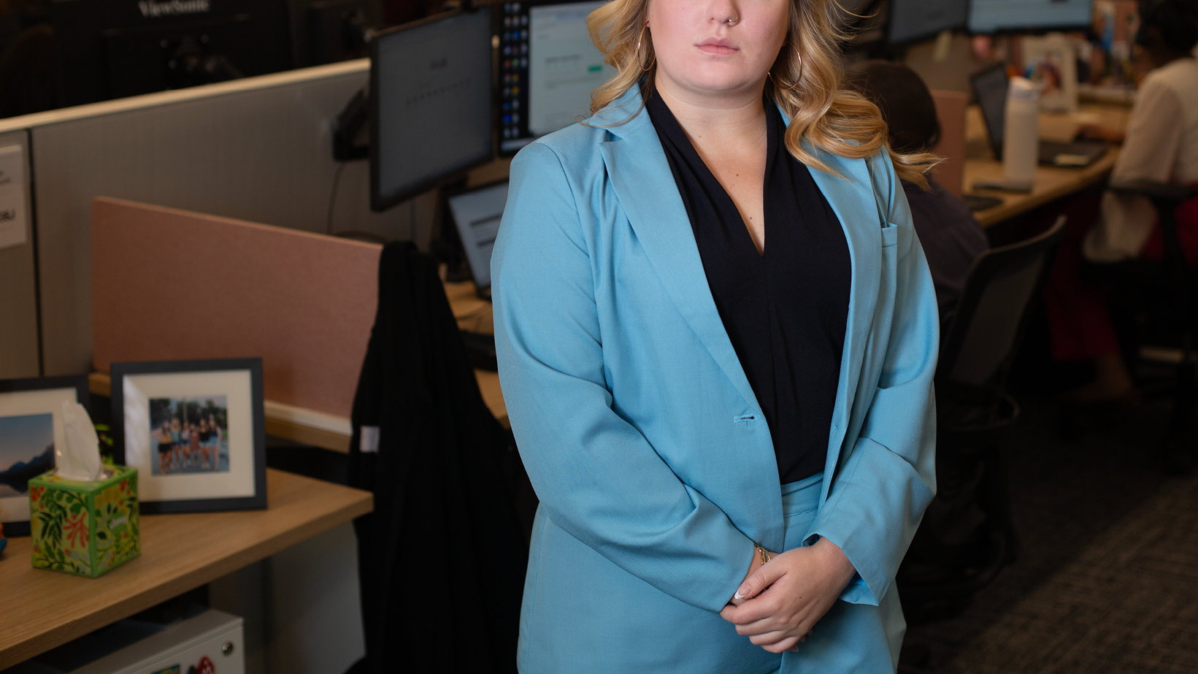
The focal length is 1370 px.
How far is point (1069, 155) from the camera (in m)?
3.713
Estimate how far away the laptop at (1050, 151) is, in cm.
371.7
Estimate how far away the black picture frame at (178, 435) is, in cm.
179.9
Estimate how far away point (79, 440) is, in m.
1.646
